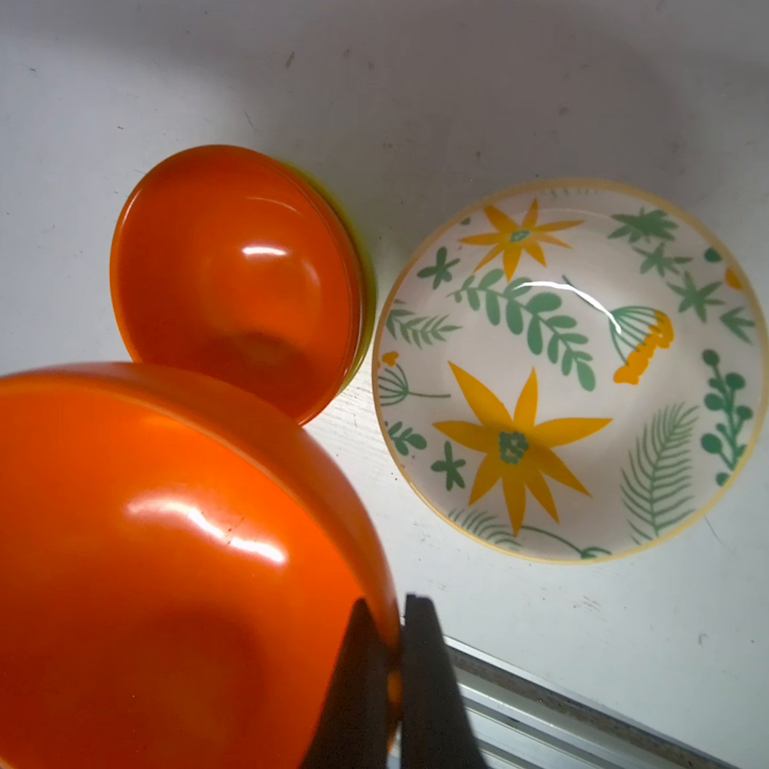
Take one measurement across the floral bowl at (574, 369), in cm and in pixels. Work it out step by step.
Real span ≈ 12.2 cm
Opposite edges: (572, 179), (572, 561)
Apparent span = 561 - 179 = 382 px
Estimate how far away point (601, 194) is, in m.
0.131
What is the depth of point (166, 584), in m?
0.126
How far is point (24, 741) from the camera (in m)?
0.106
